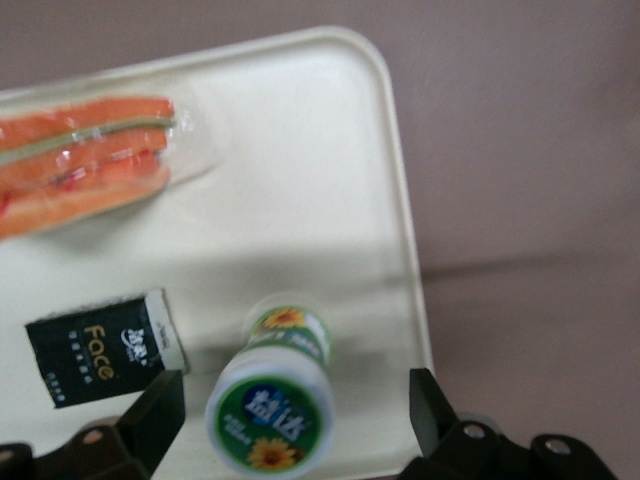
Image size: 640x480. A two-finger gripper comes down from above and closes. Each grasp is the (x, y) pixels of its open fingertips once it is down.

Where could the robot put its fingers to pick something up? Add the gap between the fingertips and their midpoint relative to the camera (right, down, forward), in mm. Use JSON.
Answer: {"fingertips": [[98, 282], [137, 396]], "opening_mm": 76, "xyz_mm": [-126, 62, 234]}

